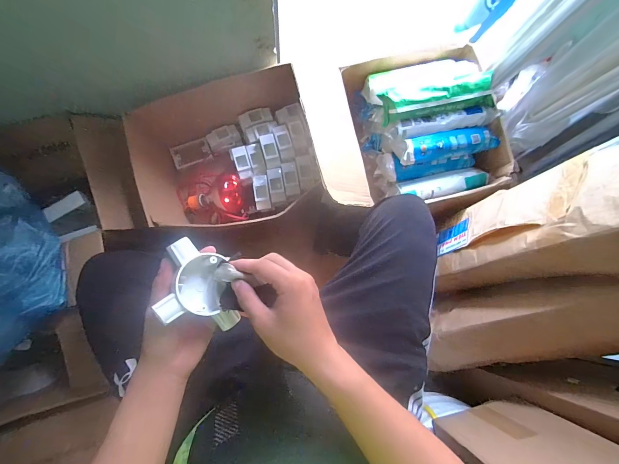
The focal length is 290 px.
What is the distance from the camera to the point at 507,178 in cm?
81.6

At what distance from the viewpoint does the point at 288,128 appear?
2.958 ft

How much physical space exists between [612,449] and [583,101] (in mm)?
788

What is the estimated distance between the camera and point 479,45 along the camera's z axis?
111.1 centimetres

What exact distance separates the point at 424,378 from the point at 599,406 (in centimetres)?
44.3

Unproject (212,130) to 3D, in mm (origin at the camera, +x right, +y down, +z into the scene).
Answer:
(-308, -321, 922)

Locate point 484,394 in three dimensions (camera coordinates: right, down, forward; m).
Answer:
(0.471, 0.437, 0.778)

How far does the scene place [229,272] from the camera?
0.302m

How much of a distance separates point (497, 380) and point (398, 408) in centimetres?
62.8

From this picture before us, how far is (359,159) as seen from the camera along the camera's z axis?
0.779 meters

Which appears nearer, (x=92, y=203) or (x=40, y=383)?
(x=92, y=203)

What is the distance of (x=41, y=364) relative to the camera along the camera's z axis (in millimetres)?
796

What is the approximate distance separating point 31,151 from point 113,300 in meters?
0.482

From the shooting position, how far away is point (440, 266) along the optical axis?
799 millimetres

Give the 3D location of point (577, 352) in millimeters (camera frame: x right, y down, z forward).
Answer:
(563, 252, 609)

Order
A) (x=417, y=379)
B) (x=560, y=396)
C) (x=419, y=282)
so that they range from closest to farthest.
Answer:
(x=417, y=379) → (x=419, y=282) → (x=560, y=396)

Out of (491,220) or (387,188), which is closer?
(491,220)

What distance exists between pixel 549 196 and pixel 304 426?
2.000 feet

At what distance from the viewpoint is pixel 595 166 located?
503 mm

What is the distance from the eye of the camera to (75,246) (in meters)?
0.665

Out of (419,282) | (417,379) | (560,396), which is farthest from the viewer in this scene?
(560,396)

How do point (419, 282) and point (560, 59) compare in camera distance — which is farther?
point (560, 59)

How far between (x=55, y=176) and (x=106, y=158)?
0.557ft
